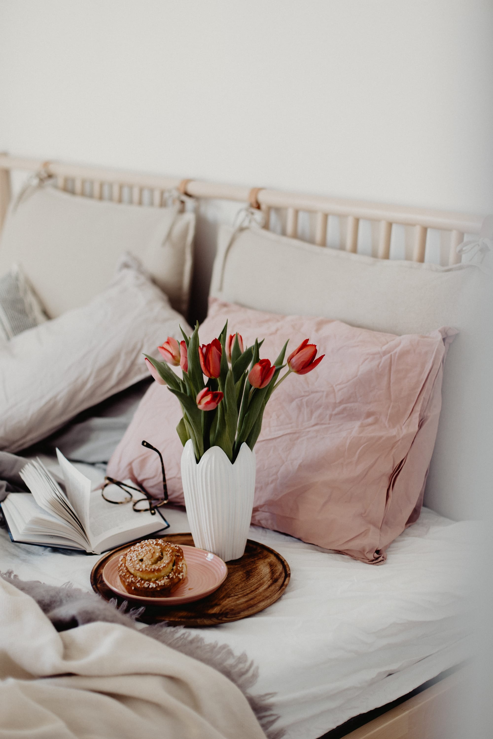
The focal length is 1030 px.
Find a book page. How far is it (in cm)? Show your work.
Pixel: (77, 491)
Edge pixels: (59, 449), (90, 540)
Apparent size = √((90 − 59)² + (540 − 449)²) = 96 px
Physical size ≈ 15.6 cm
Depth = focal length × physical size / apparent size = 1030 × 15.6 / 96 = 167.4 cm
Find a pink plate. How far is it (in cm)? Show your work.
Pixel: (188, 590)
Edge pixels: (106, 584), (226, 573)
Apparent size = √((226 − 106)² + (584 − 573)²) = 121 px
Physical size ≈ 18.1 cm
Depth = focal length × physical size / apparent size = 1030 × 18.1 / 121 = 154.1 cm
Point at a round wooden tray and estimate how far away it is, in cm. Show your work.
Pixel: (228, 597)
Edge pixels: (94, 590), (287, 581)
Apparent size = √((287 − 94)² + (590 − 581)²) = 193 px
Physical size ≈ 29.1 cm
Depth = focal length × physical size / apparent size = 1030 × 29.1 / 193 = 155.3 cm
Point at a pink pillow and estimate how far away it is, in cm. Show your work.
Pixel: (321, 431)
Edge pixels: (120, 443), (436, 426)
Apparent size = √((436 − 120)² + (443 − 426)²) = 316 px
Physical size ≈ 53.9 cm
Depth = focal length × physical size / apparent size = 1030 × 53.9 / 316 = 175.7 cm
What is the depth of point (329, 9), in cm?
210.2
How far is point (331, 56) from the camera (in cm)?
211.5
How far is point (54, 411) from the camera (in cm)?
208.2
